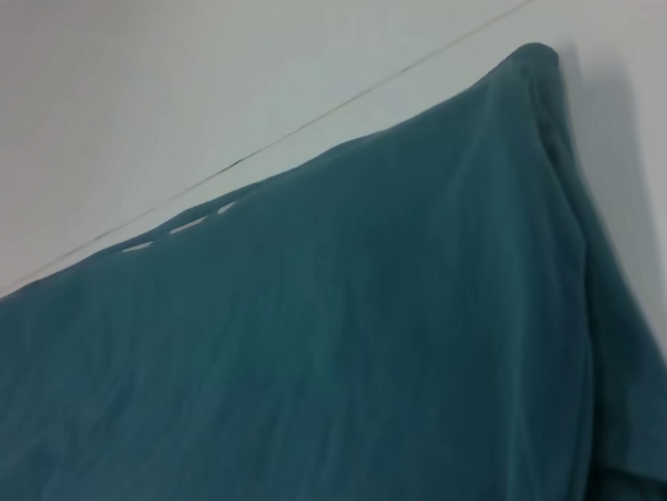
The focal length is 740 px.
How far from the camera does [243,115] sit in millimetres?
446

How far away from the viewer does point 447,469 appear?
0.781 feet

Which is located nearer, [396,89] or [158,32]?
[396,89]

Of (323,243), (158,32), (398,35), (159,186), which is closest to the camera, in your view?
(323,243)

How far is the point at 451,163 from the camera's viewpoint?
0.31m

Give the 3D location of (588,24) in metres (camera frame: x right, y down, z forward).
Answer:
(0.105, -0.093, 0.312)

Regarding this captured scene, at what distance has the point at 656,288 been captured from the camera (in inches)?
9.12

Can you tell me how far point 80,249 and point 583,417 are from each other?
35.8cm

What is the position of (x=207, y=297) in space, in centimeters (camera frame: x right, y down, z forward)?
(-6.3, 2.3, 37.0)

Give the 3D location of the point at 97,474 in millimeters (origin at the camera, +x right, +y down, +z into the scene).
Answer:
(-110, 104, 347)

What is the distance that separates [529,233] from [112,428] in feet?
0.72

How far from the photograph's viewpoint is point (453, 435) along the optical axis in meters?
0.24

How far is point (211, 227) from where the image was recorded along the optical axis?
0.40 meters

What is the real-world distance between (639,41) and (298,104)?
18.5cm

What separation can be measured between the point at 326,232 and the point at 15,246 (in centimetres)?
31.1

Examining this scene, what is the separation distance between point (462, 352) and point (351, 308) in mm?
59

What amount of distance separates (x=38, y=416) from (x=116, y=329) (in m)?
0.06

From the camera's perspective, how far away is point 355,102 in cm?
38.2

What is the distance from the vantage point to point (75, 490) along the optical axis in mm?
351

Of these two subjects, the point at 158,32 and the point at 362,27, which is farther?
the point at 158,32

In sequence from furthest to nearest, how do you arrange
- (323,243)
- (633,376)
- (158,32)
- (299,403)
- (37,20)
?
(37,20) > (158,32) > (323,243) > (299,403) > (633,376)

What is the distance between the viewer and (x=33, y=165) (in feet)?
2.00
